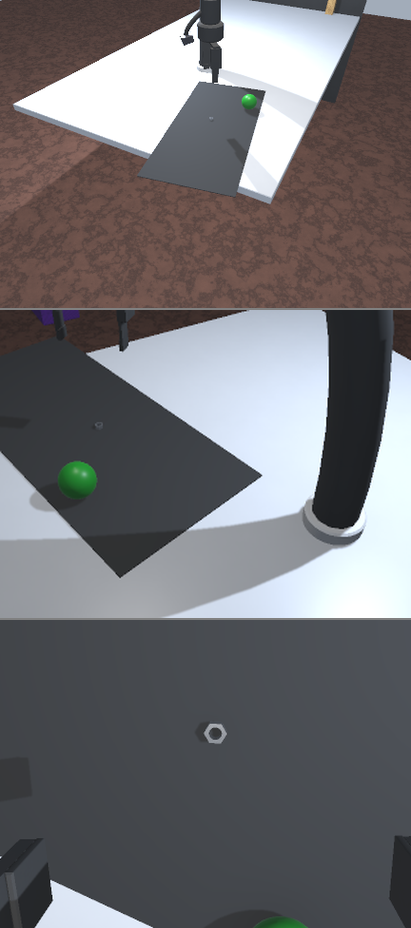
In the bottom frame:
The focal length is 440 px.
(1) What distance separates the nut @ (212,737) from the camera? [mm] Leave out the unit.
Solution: 281
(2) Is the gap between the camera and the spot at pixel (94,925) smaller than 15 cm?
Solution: no
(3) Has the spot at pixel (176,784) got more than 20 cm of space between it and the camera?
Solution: yes
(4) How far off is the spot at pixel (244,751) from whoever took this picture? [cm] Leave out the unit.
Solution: 28.8
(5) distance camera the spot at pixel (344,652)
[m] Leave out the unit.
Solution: 0.260
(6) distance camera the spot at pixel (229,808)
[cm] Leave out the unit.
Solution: 30.4
